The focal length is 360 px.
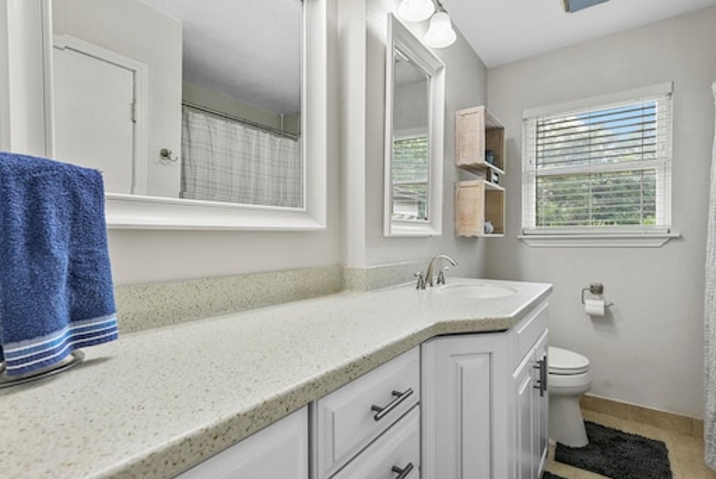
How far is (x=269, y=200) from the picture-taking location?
1.19 metres

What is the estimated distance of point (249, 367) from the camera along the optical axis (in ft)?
2.02

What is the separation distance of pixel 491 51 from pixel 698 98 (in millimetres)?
1225

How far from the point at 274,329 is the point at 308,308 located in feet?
0.82

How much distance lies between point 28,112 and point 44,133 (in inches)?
1.6

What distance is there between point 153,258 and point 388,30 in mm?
1283

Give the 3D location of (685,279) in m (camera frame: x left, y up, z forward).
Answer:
(-1.85, -0.22, 1.86)

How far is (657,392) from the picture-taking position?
6.36 feet

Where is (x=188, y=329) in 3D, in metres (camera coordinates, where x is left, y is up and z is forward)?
(0.38, -0.21, 0.86)

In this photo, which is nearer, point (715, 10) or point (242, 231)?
point (242, 231)

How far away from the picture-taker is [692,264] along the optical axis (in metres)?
1.84

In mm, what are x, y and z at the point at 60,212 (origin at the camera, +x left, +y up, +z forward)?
(475, 44, 633)

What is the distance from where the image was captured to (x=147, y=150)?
0.91 metres

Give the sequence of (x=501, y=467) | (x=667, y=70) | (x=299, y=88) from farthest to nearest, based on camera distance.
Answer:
(x=667, y=70)
(x=299, y=88)
(x=501, y=467)

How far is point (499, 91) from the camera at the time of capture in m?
2.55

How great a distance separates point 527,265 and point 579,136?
3.01ft

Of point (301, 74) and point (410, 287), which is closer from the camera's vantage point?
point (301, 74)

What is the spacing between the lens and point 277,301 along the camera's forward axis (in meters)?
1.17

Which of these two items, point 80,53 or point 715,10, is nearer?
point 80,53

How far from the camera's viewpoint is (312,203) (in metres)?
1.32

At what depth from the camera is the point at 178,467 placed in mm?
410

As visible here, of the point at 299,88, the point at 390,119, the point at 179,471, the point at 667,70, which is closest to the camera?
the point at 179,471

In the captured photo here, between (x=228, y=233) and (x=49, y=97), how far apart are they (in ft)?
1.50
